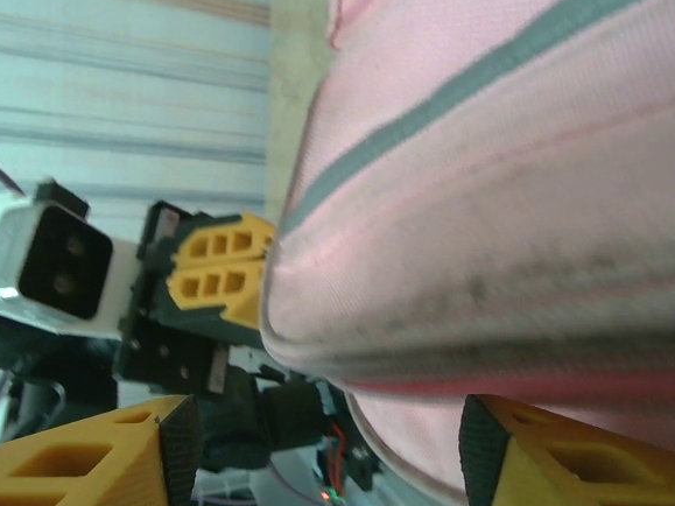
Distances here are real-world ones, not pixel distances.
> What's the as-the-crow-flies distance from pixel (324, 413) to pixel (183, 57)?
They're about 55.4 centimetres apart.
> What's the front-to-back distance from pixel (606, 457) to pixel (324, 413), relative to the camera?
My estimate is 36.5 centimetres.
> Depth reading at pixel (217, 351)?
Somewhere near 24.7 centimetres.
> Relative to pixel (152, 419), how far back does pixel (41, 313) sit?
I'd say 10.2 centimetres.
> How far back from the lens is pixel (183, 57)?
68.1 centimetres from the camera.
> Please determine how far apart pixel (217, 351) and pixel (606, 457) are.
Around 20.7 centimetres, point to point.
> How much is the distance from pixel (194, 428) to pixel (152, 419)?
Roughly 1.5 centimetres in a straight line.
